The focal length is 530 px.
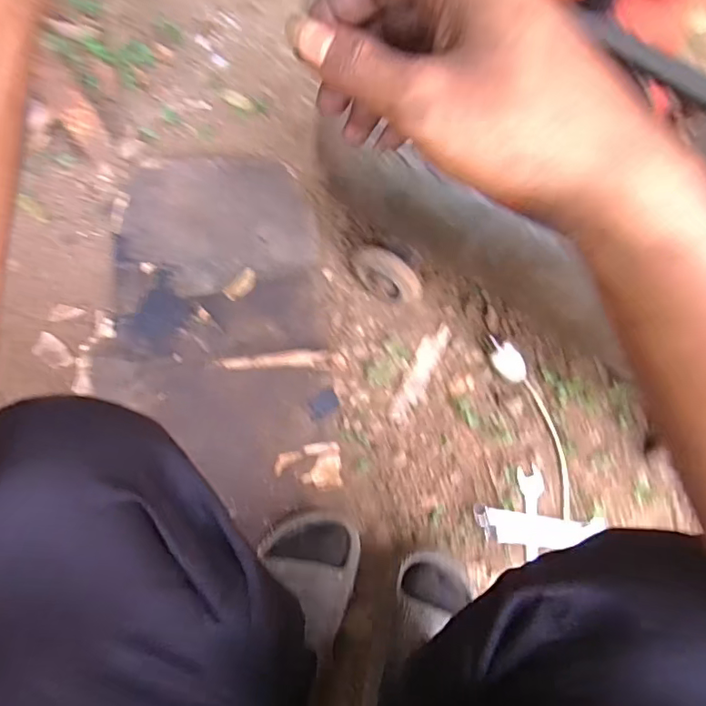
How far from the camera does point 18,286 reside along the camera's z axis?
68.1 cm

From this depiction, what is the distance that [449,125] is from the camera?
6.82 inches

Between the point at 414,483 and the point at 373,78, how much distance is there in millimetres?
543

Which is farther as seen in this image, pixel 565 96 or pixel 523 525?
pixel 523 525

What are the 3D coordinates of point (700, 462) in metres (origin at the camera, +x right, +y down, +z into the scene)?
(0.132, 0.042, 0.200)

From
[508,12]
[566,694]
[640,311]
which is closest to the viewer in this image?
[508,12]

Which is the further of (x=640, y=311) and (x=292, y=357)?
(x=292, y=357)

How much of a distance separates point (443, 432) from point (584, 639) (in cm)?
41.5

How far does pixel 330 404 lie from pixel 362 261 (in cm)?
18.2

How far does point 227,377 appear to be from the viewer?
2.111 feet

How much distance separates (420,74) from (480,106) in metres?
0.023

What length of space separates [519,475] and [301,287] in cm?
36.5

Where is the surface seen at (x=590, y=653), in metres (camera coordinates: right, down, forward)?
(0.115, 0.145, 0.253)

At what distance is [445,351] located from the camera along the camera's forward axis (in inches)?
26.78

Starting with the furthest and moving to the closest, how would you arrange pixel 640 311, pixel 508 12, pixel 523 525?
pixel 523 525
pixel 640 311
pixel 508 12

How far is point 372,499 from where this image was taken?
0.654 m

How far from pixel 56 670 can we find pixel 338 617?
0.419 meters

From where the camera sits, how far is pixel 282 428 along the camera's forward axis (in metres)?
0.653

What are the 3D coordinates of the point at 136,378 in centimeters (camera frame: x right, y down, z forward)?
(-26.5, 3.1, 64.5)

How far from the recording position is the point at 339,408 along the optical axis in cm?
66.5

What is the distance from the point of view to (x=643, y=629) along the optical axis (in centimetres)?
23.4

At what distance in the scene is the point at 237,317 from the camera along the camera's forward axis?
2.185 feet
